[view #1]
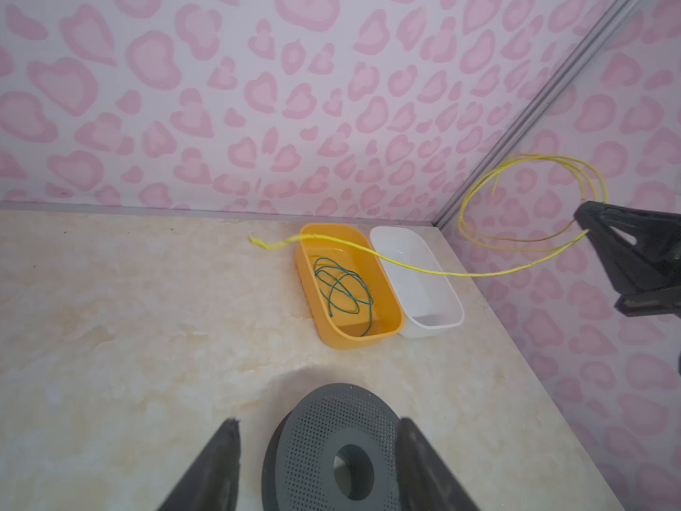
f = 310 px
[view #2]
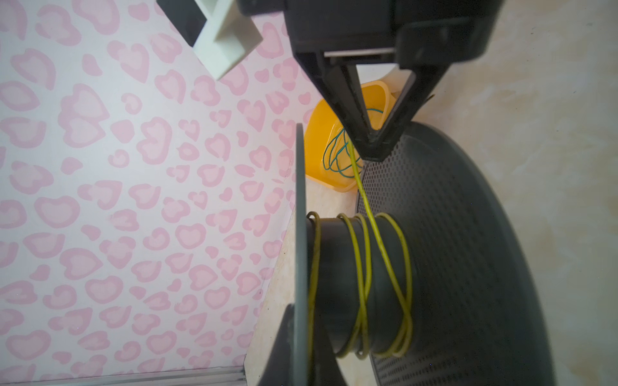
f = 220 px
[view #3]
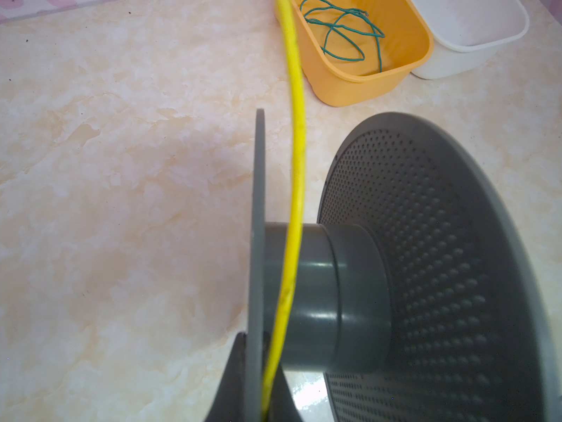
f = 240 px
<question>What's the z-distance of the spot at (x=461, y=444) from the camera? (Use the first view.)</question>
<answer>That's 0.551 meters.</answer>
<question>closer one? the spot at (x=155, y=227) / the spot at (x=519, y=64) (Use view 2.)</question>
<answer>The spot at (x=519, y=64).</answer>
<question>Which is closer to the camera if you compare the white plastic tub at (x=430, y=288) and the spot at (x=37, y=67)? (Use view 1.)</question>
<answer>Should be the spot at (x=37, y=67).</answer>
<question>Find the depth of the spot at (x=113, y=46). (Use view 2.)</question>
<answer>Estimated at 0.439 meters.</answer>
